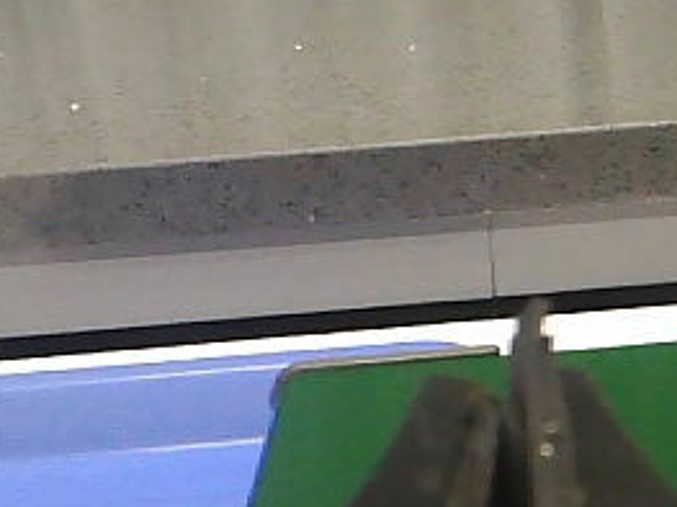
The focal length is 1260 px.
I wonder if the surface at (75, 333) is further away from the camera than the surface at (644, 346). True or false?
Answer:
true
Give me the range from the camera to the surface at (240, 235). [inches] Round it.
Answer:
25
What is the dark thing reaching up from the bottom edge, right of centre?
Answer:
Probably the gripper's fingers.
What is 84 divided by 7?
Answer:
84 divided by 7 is 12.
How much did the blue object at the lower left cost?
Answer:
Can't tell from the photo.
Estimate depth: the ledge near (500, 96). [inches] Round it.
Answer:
26
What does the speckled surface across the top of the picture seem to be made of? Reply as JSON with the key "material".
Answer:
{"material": "stone"}
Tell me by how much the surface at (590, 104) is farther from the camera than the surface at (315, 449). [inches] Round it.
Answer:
8
